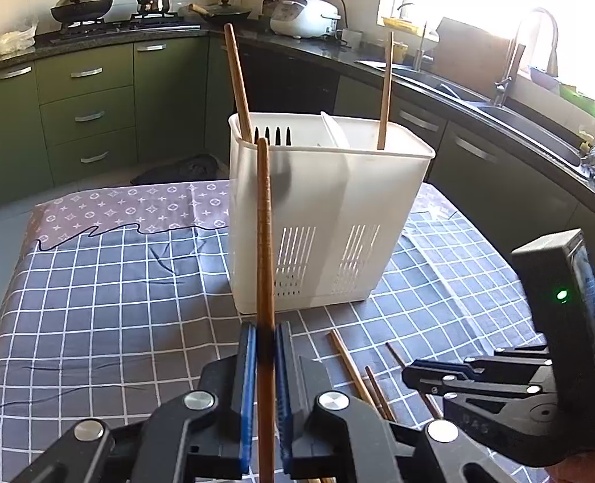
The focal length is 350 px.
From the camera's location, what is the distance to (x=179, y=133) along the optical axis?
176.9 cm

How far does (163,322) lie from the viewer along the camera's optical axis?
27.5cm

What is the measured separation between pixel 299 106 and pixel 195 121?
0.800 m

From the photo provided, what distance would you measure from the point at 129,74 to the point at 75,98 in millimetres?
282

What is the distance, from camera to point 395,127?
27.7 centimetres

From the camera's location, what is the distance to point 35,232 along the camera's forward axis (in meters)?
0.330

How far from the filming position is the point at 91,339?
0.246 metres

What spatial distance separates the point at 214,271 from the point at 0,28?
6.613ft

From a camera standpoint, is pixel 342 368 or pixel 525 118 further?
pixel 525 118

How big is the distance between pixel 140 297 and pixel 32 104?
4.795 feet

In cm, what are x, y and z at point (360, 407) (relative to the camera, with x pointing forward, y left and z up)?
(7.8, -1.6, -4.0)

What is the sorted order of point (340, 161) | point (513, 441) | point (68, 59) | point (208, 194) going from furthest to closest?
point (68, 59) > point (208, 194) > point (340, 161) > point (513, 441)

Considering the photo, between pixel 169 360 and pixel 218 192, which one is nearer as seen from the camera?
pixel 169 360

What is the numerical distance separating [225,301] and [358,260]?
0.122 m

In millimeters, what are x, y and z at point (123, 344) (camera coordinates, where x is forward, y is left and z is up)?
(250, 140, -84)

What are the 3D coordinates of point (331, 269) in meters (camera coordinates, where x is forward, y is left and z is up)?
(0.285, -0.028, -0.023)

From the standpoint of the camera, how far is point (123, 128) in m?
1.524

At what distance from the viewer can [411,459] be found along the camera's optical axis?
0.068m

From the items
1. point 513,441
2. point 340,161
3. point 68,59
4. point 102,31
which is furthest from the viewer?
point 102,31

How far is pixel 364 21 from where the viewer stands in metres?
1.470

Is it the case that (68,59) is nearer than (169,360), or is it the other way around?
(169,360)

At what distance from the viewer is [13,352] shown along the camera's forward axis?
0.695ft

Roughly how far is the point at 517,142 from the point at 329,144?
68.0 centimetres
